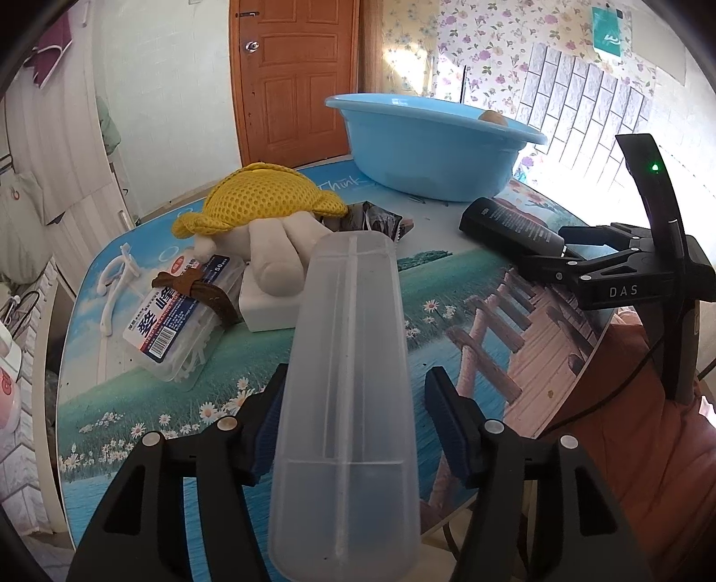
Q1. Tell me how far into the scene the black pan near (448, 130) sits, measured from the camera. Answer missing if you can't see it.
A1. missing

Q2. How far from the camera would you say the surface at (558, 199) is?
A2. I'd say 41.6 inches.

Q3. How far does the bottle near (509, 224) lie from the point of view of this shot? Answer missing if you can't see it.
A3. The camera is 7.5 inches from the bottle near (509, 224).

Q4. Say which is more distant from the camera: the surface at (159, 351) or the surface at (450, 284).
A4. Probably the surface at (450, 284).

Q5. Give me the range from the camera to the translucent plastic case near (348, 358). Answer missing if you can't see it.
A5. Roughly 3.0 inches from the viewpoint.

Q6. If I'm looking through this camera, how far away is the floss-pick box? Answer missing if you can't see it.
A6. Roughly 4.5 inches.

Q7. Where along the depth axis is the foil packet, counting from the camera? Answer missing if you can't see it.
A7. Estimated at 6.5 inches.

